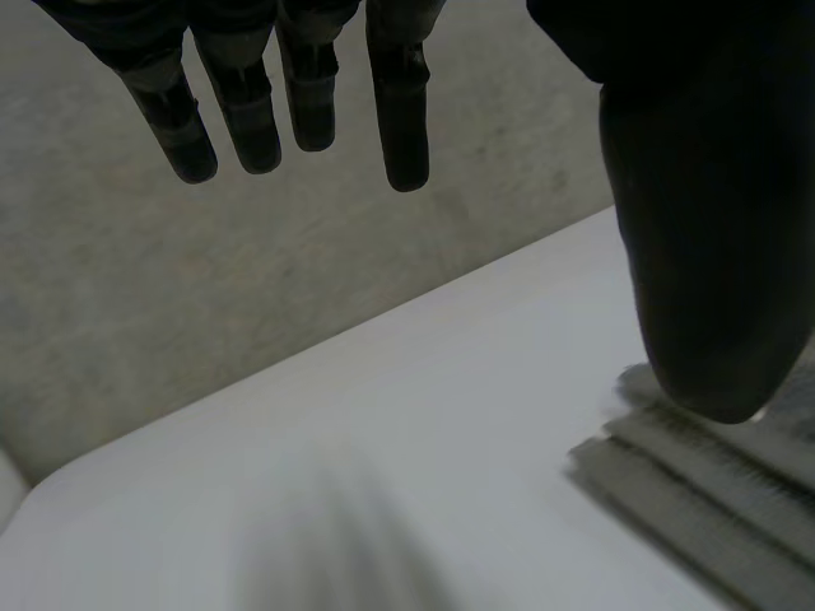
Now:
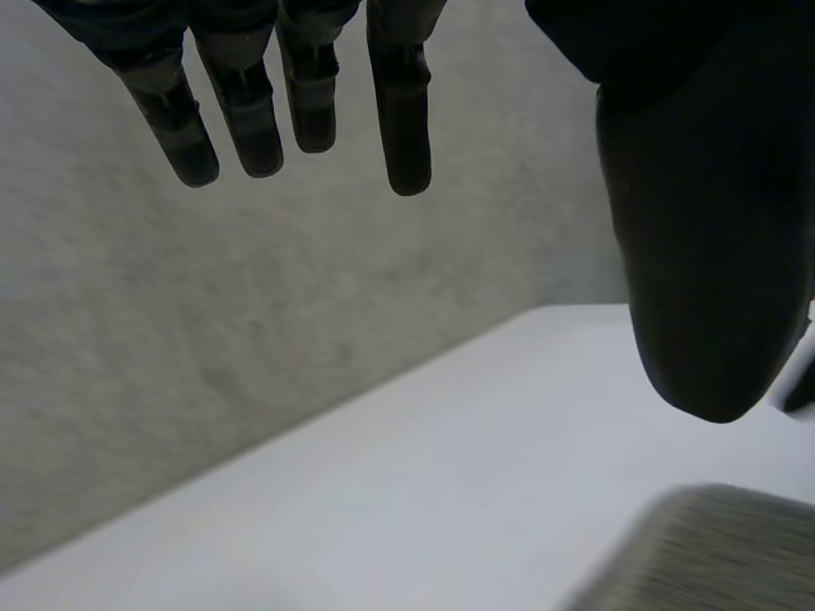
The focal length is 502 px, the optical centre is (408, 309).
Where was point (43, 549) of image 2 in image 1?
[328, 333]
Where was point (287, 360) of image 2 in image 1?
[507, 186]
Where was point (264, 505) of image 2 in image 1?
[510, 301]
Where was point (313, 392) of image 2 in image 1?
[530, 219]
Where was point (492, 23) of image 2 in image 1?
out of view
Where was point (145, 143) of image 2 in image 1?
out of view
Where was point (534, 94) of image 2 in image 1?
out of view
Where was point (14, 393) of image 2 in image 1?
[298, 206]
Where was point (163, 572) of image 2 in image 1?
[436, 345]
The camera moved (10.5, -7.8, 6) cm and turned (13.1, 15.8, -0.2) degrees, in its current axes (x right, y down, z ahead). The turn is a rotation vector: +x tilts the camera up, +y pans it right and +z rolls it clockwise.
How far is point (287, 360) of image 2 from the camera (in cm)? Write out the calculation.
Match in image 1: (507, 186)
Lens distortion: small
With the camera's turn undone = (507, 186) rotated by (-13.1, -15.8, 0.2) degrees = (366, 305)
Parallax in x = 366 - 287 = 79 px
Pixels from centre = 366 - 408 = -42 px
Depth = (focal length · move right - pixels from centre · move ahead) / parallax = (502 · 10.5 - (-42) · 6) / 79 = (5271 - (-252)) / 79 = 5523 / 79 = 69.9 cm
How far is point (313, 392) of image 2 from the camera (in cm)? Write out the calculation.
Match in image 1: (530, 219)
Lens distortion: small
With the camera's turn undone = (530, 219) rotated by (-13.1, -15.8, 0.2) degrees = (388, 336)
Parallax in x = 388 - 313 = 75 px
Pixels from centre = 388 - 408 = -20 px
Depth = (focal length · move right - pixels from centre · move ahead) / parallax = (502 · 10.5 - (-20) · 6) / 75 = (5271 - (-120)) / 75 = 5391 / 75 = 71.9 cm
